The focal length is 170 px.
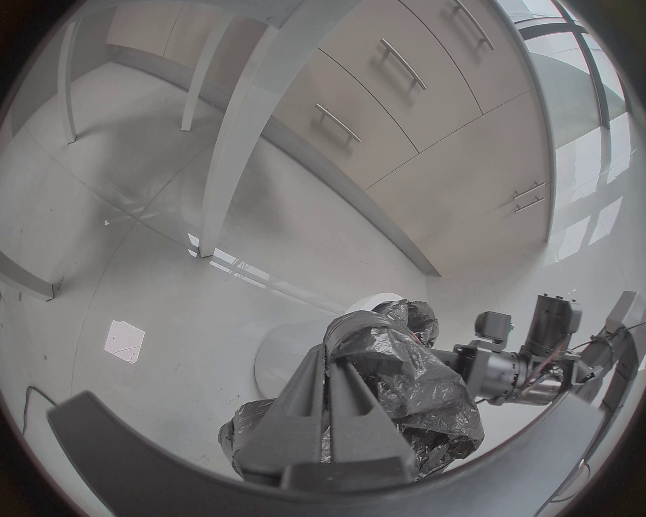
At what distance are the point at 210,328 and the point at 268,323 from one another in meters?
0.117

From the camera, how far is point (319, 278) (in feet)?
1.553

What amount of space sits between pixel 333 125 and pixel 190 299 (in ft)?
1.772

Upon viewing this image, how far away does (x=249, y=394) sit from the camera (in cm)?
26.4

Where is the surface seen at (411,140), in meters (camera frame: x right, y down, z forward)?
(0.250, -0.336, 0.401)

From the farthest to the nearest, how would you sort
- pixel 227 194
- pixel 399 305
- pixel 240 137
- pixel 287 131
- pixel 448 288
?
pixel 448 288, pixel 287 131, pixel 399 305, pixel 227 194, pixel 240 137

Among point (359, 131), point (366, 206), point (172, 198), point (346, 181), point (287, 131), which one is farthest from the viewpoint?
point (366, 206)

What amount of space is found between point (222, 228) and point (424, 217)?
0.691 m

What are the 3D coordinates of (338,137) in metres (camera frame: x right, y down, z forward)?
(0.045, -0.354, 0.441)

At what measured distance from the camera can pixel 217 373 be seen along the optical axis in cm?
24.5

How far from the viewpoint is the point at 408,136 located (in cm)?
39.4

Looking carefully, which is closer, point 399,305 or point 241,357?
point 399,305

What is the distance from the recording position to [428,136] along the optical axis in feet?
1.236

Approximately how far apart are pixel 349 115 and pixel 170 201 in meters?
0.481

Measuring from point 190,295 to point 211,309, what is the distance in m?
0.046

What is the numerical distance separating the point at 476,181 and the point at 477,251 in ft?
1.430

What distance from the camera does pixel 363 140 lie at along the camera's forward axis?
0.435m

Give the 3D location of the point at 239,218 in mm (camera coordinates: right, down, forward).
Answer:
(-193, -96, 376)

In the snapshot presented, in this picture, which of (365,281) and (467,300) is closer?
(365,281)

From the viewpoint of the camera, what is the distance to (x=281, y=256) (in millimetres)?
418

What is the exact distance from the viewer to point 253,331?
316 millimetres

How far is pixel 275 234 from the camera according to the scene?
0.427m

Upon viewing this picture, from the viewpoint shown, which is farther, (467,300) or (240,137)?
(467,300)
